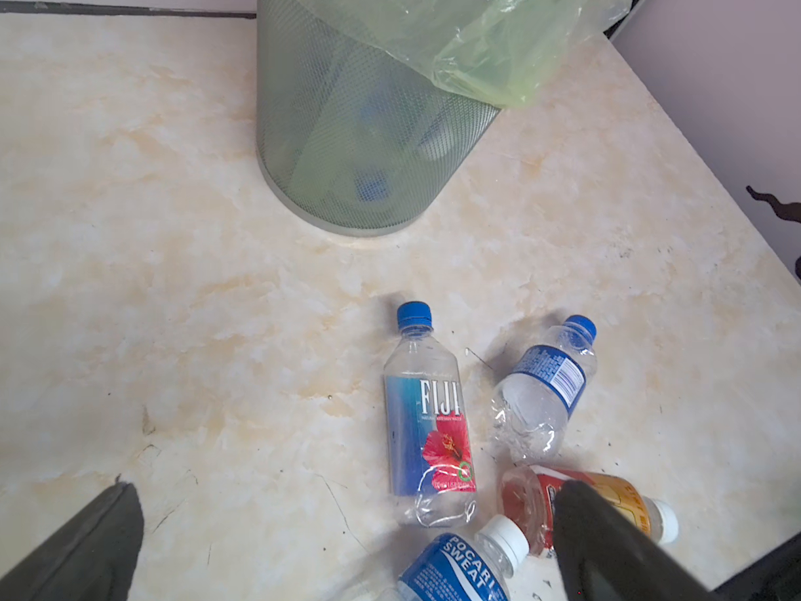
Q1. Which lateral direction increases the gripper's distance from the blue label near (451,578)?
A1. left

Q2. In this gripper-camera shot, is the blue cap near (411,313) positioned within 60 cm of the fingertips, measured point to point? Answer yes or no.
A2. yes

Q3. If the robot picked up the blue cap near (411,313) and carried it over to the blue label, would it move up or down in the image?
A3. down

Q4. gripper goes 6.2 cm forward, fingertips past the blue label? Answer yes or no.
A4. no

